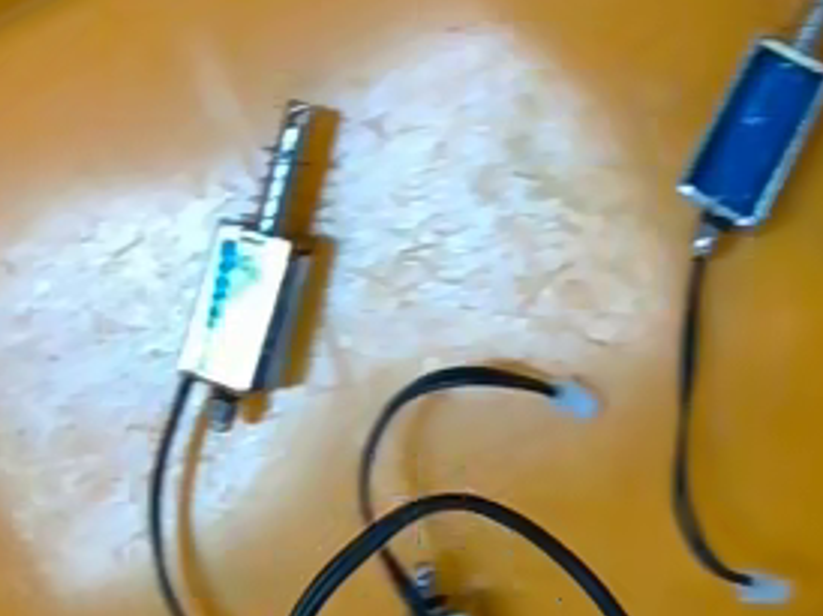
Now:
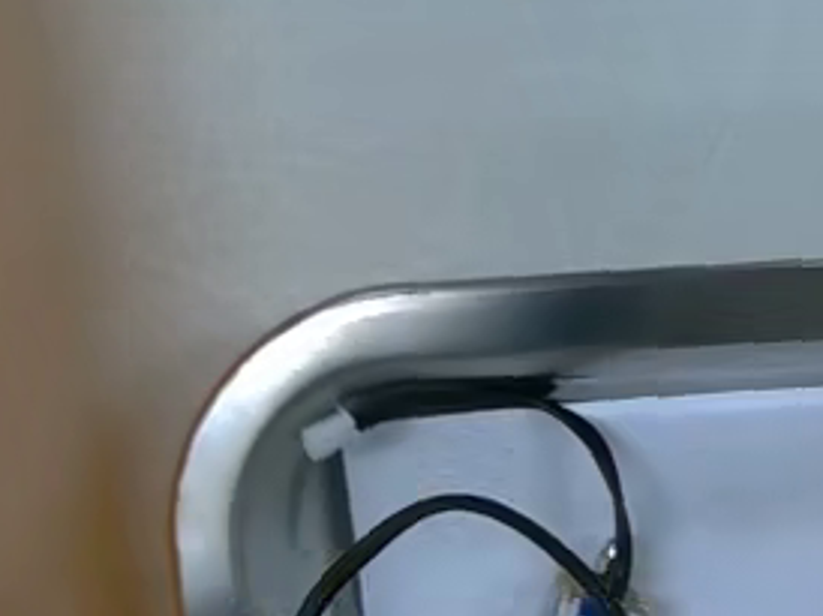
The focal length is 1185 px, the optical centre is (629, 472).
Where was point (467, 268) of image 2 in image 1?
out of view
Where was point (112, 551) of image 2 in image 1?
out of view
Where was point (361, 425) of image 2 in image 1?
out of view
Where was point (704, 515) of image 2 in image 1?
out of view
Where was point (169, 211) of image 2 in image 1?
out of view
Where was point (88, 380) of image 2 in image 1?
out of view
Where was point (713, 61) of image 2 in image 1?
out of view
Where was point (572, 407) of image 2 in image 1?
out of view
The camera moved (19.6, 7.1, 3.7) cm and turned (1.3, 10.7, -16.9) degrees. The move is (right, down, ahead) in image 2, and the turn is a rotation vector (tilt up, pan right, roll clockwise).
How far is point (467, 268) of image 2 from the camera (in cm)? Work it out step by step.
In image 1: out of view, so can't triangulate
Depth by eye ≈ 20.7 cm
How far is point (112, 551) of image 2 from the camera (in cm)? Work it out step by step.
In image 1: out of view, so can't triangulate
Depth by eye ≈ 21.1 cm
